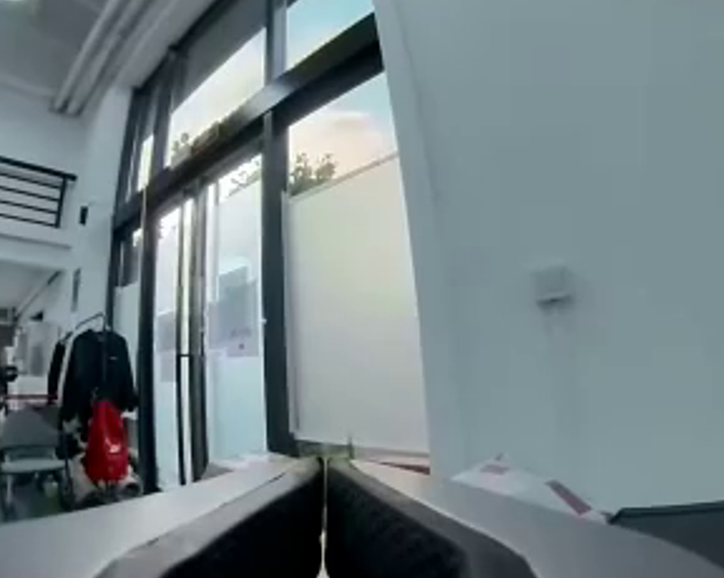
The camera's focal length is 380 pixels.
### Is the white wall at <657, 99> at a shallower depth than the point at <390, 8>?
Yes

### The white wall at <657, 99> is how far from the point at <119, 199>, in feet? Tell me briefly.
Approximately 15.3 feet.

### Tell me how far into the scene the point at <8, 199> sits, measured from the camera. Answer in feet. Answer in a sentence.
The depth is 11.8 feet.

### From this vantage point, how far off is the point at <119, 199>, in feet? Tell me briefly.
Close to 12.4 feet.

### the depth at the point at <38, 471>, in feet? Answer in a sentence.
The point at <38, 471> sits about 6.2 feet away.

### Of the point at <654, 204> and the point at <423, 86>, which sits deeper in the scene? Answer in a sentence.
The point at <423, 86> is deeper.

